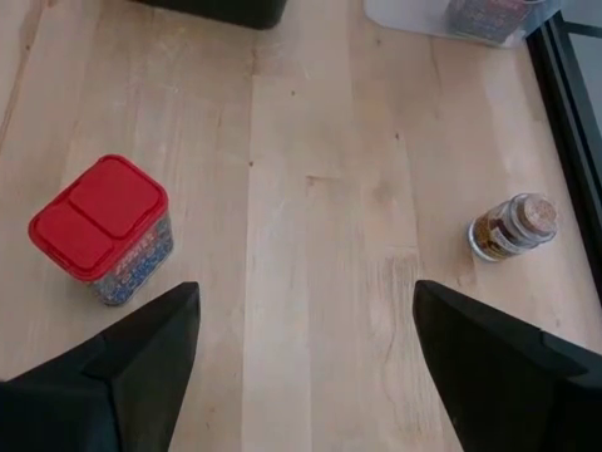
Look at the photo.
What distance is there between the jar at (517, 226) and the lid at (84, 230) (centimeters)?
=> Around 29 cm
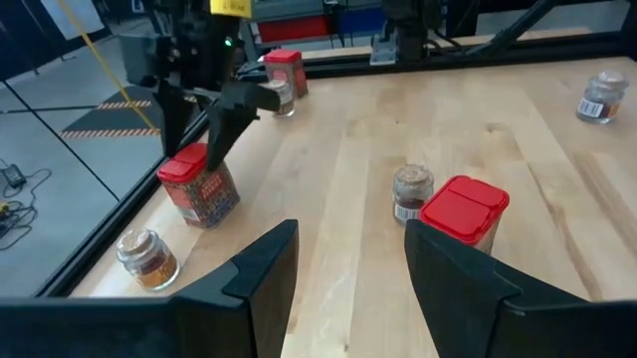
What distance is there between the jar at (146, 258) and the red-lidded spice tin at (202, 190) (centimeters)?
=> Around 9 cm
